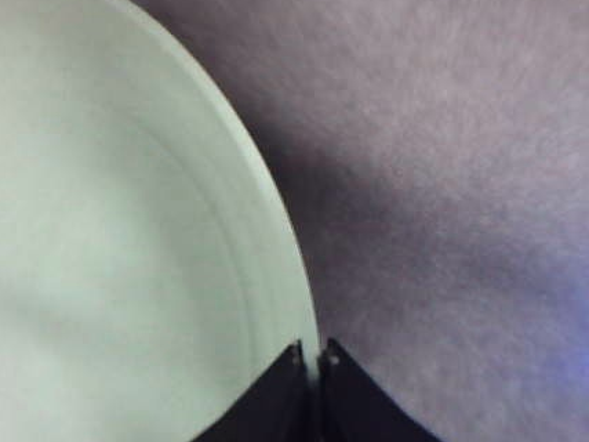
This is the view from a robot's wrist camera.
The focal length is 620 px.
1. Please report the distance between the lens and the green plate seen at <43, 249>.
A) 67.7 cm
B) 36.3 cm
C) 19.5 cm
C
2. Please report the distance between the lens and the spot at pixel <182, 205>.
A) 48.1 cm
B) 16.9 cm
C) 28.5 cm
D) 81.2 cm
B
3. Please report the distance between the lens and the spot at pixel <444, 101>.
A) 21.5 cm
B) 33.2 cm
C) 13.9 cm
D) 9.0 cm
A
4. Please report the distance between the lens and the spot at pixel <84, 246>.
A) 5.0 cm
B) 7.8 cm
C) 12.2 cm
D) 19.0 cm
D
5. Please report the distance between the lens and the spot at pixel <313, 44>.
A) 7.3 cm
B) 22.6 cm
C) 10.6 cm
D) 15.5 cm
B
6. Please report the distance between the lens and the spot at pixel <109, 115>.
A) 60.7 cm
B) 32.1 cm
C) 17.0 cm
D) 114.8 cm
C
